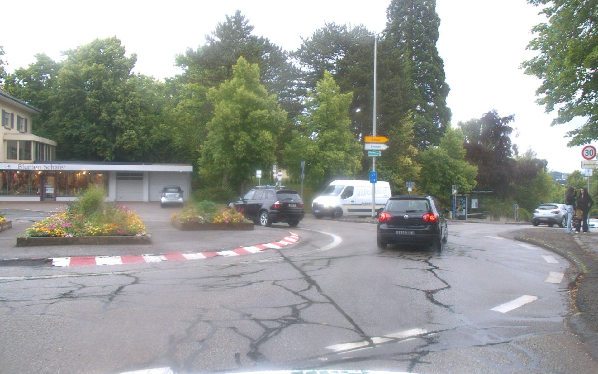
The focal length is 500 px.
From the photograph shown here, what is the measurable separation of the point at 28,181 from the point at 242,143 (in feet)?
67.4

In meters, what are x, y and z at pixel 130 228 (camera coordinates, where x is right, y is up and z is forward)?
(-4.46, -1.08, 12.92)

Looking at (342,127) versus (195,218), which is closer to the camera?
(195,218)

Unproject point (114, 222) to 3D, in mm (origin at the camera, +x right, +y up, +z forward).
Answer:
(-5081, -992, 13485)

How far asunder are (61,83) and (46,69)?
943 centimetres

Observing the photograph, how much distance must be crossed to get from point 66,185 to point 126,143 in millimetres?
13363

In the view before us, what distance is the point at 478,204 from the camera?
2161 inches

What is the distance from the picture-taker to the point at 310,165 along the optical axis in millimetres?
41437

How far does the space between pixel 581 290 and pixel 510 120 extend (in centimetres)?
5356

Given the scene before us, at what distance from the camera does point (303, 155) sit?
1568 inches

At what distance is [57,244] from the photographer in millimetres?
12011

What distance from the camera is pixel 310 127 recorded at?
42.4 metres

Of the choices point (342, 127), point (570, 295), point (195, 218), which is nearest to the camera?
point (570, 295)

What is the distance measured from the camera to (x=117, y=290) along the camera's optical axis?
25.6 feet

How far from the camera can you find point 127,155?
192 ft

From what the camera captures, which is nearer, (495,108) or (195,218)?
(195,218)

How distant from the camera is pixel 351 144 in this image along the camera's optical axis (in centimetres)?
4249

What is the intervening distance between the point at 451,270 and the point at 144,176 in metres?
38.8

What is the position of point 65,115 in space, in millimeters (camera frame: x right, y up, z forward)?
(-26862, 7367, 56569)

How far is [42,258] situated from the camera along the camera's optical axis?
10.3 meters

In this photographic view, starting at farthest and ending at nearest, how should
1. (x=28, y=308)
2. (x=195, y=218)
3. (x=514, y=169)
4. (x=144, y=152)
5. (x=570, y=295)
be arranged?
(x=144, y=152) → (x=514, y=169) → (x=195, y=218) → (x=570, y=295) → (x=28, y=308)

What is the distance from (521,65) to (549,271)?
6553mm

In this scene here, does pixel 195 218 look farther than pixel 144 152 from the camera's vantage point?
No
